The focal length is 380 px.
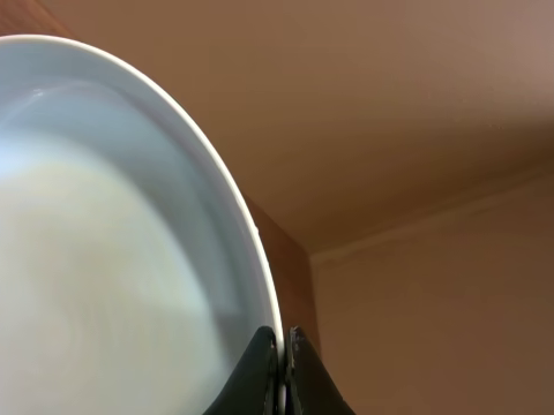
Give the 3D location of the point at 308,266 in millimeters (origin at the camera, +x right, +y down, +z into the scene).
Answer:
(76, 143, 900)

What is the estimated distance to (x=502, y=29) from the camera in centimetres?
49.6

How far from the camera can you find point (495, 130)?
65.0cm

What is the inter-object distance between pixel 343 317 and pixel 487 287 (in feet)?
0.960

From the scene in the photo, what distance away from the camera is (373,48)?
51.4 cm

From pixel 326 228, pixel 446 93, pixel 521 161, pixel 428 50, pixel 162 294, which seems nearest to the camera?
pixel 162 294

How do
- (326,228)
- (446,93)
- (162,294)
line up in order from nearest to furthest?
(162,294), (446,93), (326,228)

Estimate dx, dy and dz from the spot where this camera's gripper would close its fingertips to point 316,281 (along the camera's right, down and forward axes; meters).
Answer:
(0.094, 0.142, 0.794)

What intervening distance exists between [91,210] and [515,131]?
73.5 centimetres

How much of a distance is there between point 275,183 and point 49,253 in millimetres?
622

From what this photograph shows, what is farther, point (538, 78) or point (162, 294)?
point (538, 78)

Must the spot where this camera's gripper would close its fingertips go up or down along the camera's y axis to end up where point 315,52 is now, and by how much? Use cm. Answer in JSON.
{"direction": "up", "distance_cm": 24.8}

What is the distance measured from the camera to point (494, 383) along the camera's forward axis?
2.096 feet

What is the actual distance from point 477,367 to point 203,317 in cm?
71.5

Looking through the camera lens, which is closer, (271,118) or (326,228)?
(271,118)

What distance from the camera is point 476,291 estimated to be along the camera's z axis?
0.718 meters

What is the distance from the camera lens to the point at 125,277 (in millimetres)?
111

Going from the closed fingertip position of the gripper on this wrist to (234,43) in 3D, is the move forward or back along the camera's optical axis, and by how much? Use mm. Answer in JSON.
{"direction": "forward", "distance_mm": 399}

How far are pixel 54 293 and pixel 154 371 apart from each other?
39 mm

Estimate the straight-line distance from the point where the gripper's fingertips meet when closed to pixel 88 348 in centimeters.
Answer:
6.2

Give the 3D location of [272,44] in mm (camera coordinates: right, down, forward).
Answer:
(-5, -219, 499)

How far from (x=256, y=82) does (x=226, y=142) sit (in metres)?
0.127

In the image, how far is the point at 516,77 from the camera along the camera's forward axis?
22.07 inches

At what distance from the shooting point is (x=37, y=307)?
0.380ft

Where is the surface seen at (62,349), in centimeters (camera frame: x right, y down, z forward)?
(-6.6, 4.4, 11.6)

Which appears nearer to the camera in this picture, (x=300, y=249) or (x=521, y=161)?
(x=521, y=161)

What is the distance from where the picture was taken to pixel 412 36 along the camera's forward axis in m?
0.500
